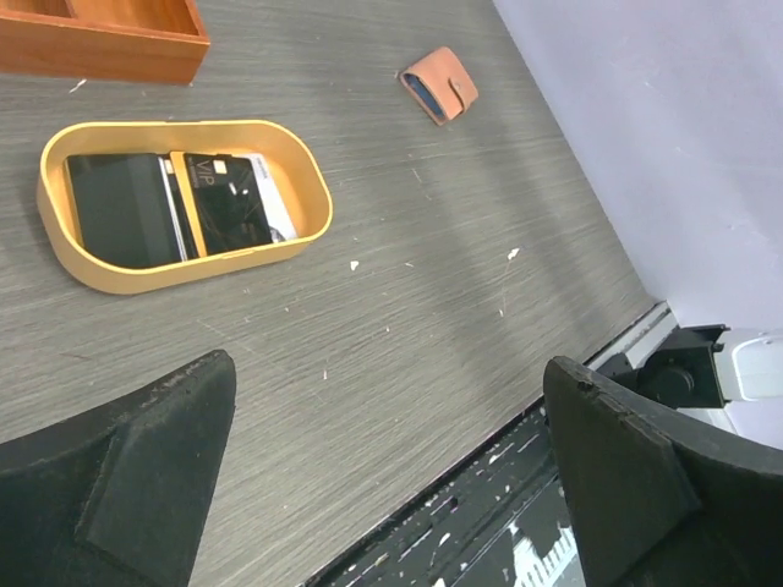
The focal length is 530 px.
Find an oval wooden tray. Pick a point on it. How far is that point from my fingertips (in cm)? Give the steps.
Where the fingertips would meet: pixel (387, 360), depth ≈ 14.9 cm
Oval wooden tray: pixel (233, 137), depth ≈ 39.4 cm
Ahead = object depth − fingertip depth = 39.4 − 14.9 = 24.5 cm
Right of the fingertips ≈ -11.9 cm
Down from the fingertips ≈ -13.7 cm
Total distance = √(ahead² + right² + down²) = √(24.5² + (-11.9)² + (-13.7)²) = 30.5 cm
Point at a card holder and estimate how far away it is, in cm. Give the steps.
Position in the image: (437, 82)
Opposite edges: (422, 59), (458, 114)
Apparent span = √((458 − 422)² + (114 − 59)²) = 66 px
Real span ≈ 7.5 cm
Depth = focal length × real span ÷ apparent span = 530 × 7.5 ÷ 66 = 60.2 cm
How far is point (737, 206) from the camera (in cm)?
72.2
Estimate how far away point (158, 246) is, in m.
0.335
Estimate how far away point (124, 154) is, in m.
0.342
